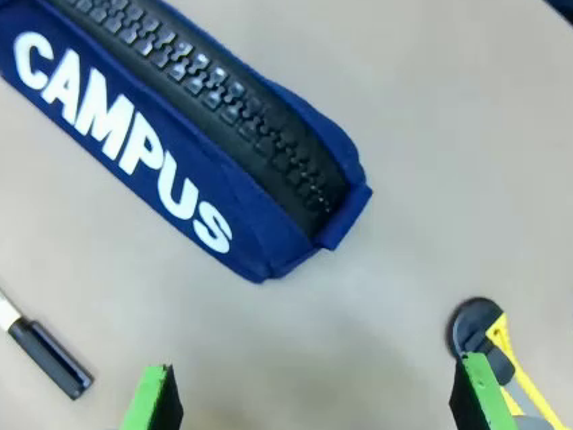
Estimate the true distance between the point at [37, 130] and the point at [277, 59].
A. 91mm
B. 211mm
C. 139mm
C. 139mm
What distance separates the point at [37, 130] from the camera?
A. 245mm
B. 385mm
A. 245mm
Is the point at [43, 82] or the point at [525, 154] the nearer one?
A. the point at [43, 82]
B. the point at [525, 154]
A. the point at [43, 82]
